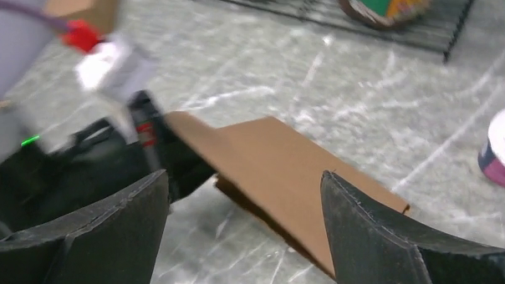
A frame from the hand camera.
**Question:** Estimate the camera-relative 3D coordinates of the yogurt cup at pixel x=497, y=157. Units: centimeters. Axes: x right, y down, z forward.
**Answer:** 21.7, 1.7, 29.2

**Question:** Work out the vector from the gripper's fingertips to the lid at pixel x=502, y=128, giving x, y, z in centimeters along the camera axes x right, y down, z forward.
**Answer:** 23.4, -2.8, 15.1

